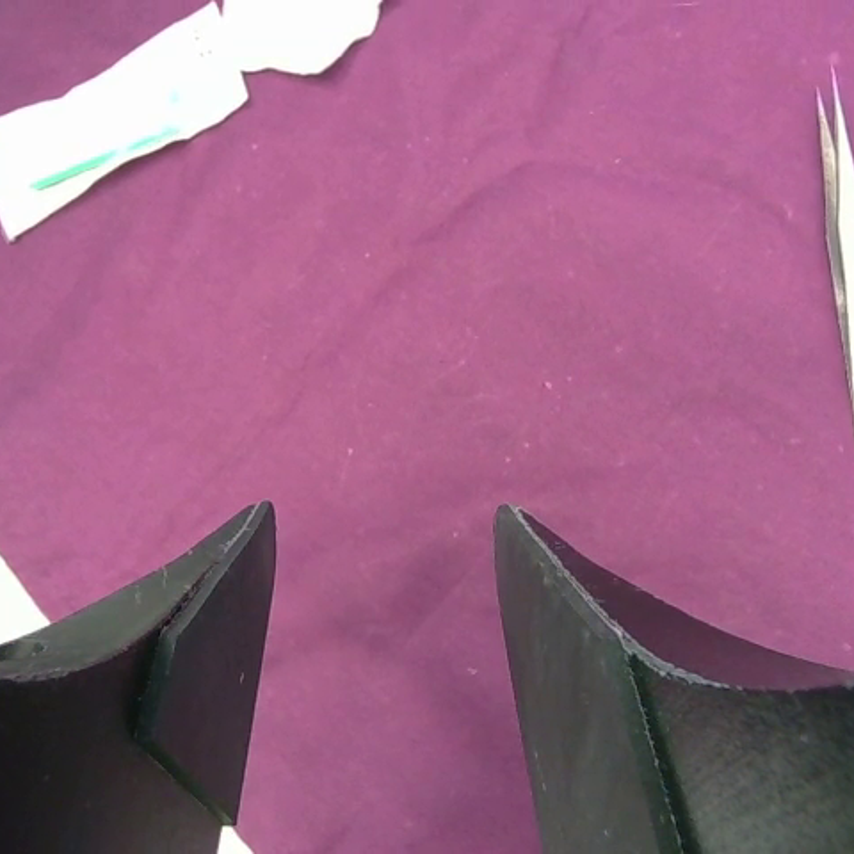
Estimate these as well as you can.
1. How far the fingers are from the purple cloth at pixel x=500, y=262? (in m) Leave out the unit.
0.13
